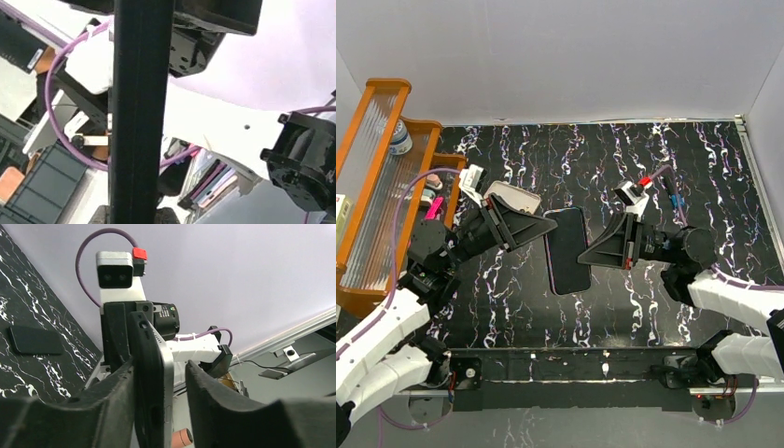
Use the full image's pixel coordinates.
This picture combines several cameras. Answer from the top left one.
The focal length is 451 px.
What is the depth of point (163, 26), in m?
0.091
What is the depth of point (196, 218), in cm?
104.7
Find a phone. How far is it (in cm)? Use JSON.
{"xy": [142, 33], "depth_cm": 9.1}
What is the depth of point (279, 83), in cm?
79.3
